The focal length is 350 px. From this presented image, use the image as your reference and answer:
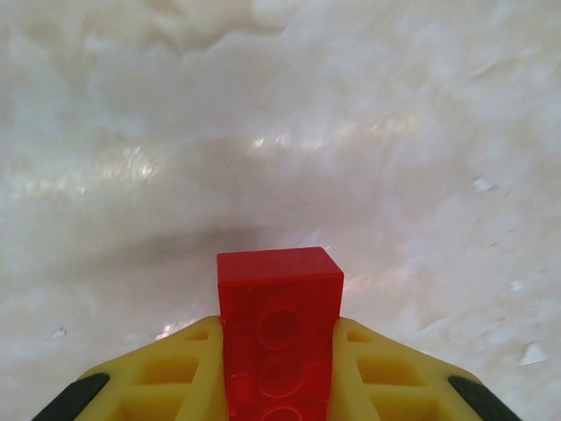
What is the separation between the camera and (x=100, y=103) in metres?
0.113

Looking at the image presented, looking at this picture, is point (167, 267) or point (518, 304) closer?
point (167, 267)

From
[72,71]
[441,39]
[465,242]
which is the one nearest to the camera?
[72,71]

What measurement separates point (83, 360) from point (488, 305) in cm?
17.6

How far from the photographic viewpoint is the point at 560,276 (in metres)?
0.166

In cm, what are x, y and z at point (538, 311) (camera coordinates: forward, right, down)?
(16.8, 13.0, 4.8)

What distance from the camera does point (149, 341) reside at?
132mm

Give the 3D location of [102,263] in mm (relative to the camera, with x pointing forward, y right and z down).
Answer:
(123, -62, 18)

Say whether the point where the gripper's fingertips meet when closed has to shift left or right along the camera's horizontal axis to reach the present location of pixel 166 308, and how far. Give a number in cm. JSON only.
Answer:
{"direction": "left", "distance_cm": 4.2}

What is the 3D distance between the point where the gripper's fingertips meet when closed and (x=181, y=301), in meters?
0.053

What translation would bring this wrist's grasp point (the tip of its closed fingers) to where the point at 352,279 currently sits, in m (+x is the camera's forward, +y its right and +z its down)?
(0.050, 0.032, -0.007)

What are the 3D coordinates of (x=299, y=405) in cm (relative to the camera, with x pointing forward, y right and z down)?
(9.4, 0.7, 5.3)

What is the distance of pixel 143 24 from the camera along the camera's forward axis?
0.362 feet

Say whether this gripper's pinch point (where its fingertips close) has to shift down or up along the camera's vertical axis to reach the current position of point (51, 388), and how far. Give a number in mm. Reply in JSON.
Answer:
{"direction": "down", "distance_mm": 32}

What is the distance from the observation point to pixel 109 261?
123 millimetres

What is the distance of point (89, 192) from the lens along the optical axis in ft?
0.385

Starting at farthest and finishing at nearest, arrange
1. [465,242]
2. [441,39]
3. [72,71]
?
[465,242] → [441,39] → [72,71]

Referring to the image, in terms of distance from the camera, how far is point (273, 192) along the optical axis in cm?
13.0

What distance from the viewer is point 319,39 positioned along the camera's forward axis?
4.81 inches

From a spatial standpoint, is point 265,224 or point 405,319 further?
point 405,319

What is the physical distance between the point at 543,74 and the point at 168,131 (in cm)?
15.3

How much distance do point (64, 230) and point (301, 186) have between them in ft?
0.280

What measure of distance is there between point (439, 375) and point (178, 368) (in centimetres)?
5.1

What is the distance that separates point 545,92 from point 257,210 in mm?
132

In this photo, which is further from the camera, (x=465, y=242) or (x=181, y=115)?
(x=465, y=242)

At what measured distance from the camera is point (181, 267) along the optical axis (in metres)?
0.129

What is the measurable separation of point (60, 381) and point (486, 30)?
8.35 inches
